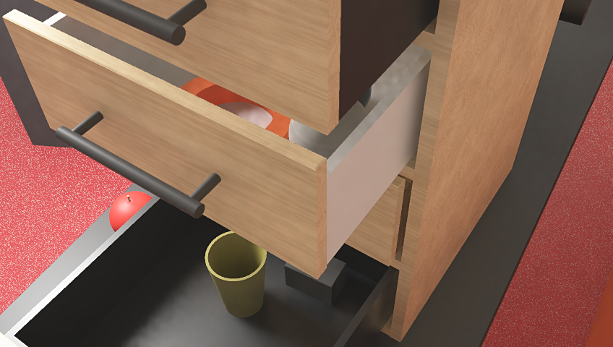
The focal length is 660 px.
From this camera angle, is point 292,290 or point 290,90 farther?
point 292,290

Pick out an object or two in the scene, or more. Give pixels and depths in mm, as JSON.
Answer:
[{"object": "cup", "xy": [234, 264], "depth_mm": 756}]

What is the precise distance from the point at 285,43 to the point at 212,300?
486 mm

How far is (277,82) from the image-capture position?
1.226 feet

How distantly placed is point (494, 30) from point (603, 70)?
2.097 ft

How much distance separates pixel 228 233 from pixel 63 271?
247 mm

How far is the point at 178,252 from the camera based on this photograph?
81.8 cm

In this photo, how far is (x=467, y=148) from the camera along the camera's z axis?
61.5 centimetres

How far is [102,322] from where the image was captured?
29.74 inches

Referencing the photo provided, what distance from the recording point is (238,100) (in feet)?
1.961

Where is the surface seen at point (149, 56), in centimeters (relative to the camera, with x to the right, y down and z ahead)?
(-15.3, -11.3, 63.9)

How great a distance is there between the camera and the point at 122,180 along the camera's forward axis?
1.803 meters

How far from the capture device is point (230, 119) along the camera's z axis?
41.5 cm

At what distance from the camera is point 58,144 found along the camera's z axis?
1.882 meters

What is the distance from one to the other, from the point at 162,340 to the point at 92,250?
178 mm

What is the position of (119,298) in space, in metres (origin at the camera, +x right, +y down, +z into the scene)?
(-0.219, 0.147, 0.771)

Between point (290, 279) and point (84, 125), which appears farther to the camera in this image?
point (290, 279)

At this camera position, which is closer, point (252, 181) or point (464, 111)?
point (252, 181)
